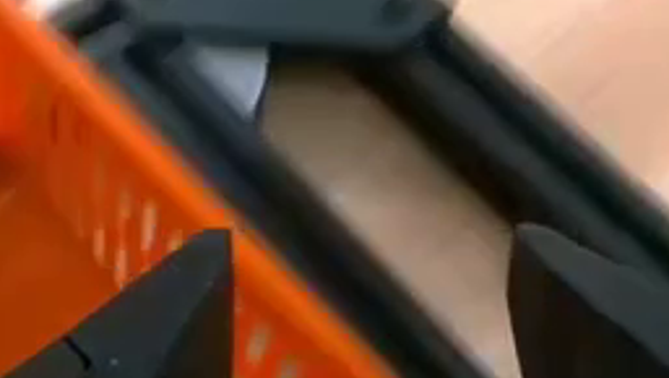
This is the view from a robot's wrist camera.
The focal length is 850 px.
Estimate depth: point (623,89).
About 22 cm.

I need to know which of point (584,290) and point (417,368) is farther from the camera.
Farther: point (417,368)

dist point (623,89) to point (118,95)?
Close to 13 cm.

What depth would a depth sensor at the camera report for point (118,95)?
It's 19 cm away.

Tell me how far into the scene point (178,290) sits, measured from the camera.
Around 8 cm.

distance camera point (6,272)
The depth is 19 cm.

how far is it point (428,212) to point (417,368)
~4 cm

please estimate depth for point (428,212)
20 cm.

